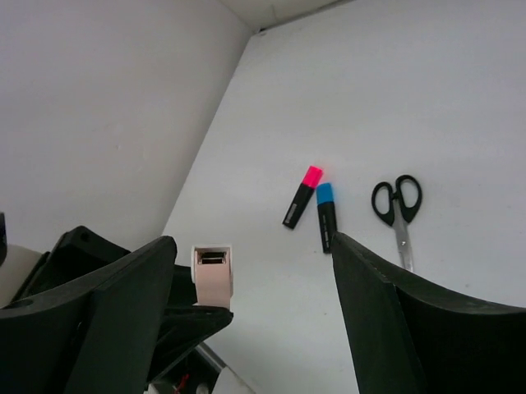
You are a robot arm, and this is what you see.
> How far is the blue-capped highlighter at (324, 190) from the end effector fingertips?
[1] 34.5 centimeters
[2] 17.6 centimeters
[1] 34.5 centimeters
